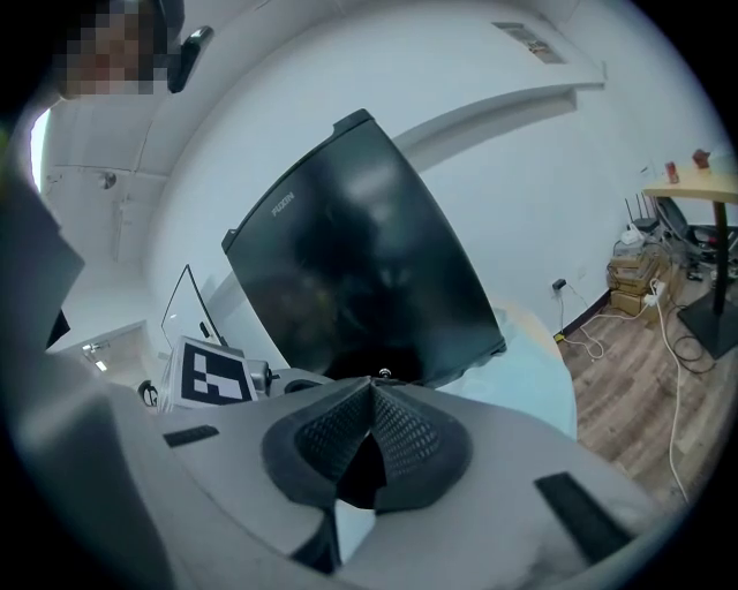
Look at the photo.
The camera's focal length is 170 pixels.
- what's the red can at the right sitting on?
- It's on the table with the light wood-coloured top.
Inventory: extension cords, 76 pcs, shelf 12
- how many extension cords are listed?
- 76 pcs
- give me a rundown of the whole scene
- A fisheye view of a white-walled room with a gripper along the bottom and a big glossy black box-like unit in the middle. A black-and-white marker is at the left of the gripper. On the right there's a table with red items on top, plus cardboard boxes and loose cables on a wood-look floor.
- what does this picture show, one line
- A wide fisheye view from a gripper facing a large glossy black unit in a white room with cables and boxes off to the right.
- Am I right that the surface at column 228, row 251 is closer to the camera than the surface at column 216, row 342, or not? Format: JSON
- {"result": true}
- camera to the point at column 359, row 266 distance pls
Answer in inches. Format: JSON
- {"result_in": 10.1}
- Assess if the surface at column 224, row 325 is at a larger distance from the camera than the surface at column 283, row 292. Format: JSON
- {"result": true}
